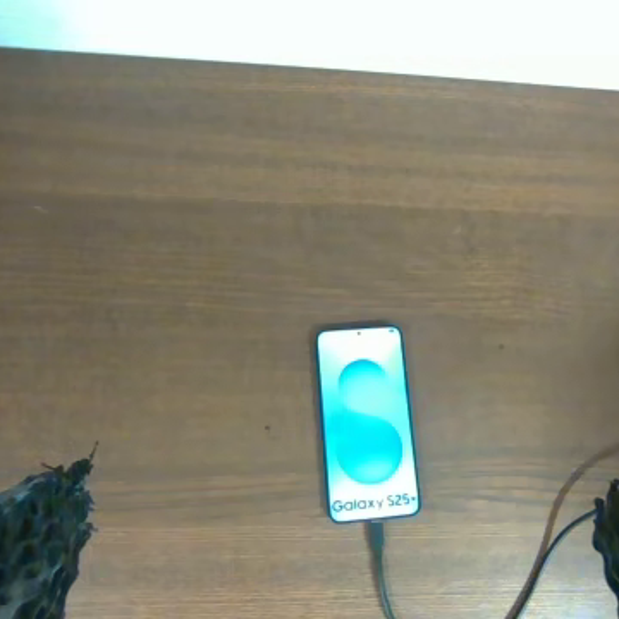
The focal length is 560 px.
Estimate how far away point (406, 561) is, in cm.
45.2
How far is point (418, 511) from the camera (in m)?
0.463
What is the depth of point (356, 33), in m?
0.521
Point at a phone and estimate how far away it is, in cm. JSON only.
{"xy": [372, 475], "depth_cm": 46.0}
